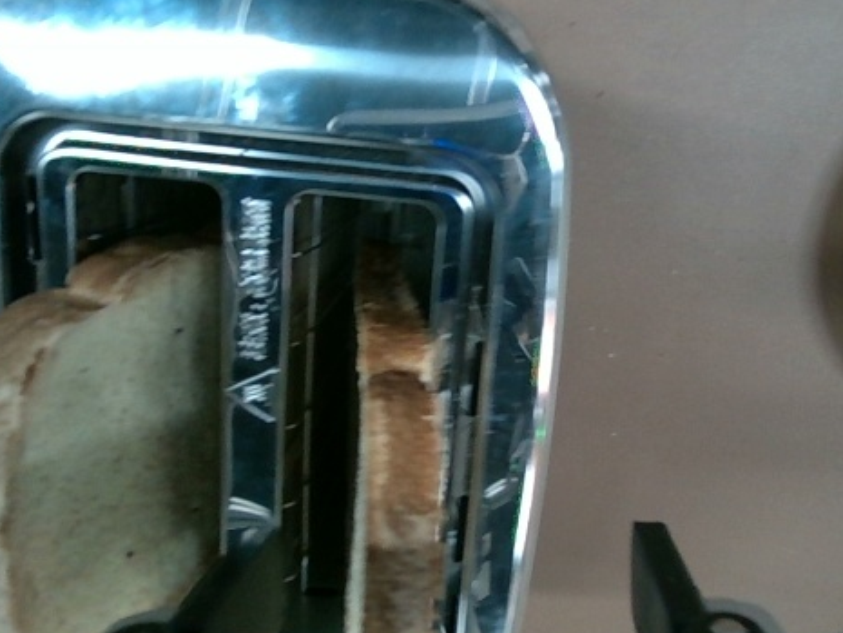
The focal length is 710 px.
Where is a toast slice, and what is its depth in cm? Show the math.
Pixel: (397, 548)
Opposite edges: (358, 477), (442, 480)
Size in pixels = √((442 − 358)² + (480 − 477)²) = 84 px
Real size ≈ 1.7 cm
Depth = focal length × real size ÷ size in pixels = 710 × 1.7 ÷ 84 = 14.4 cm
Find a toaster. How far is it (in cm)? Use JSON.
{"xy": [289, 102], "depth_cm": 16.1}
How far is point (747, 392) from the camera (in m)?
0.381
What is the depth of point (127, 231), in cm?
18.5
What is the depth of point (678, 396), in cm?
38.0
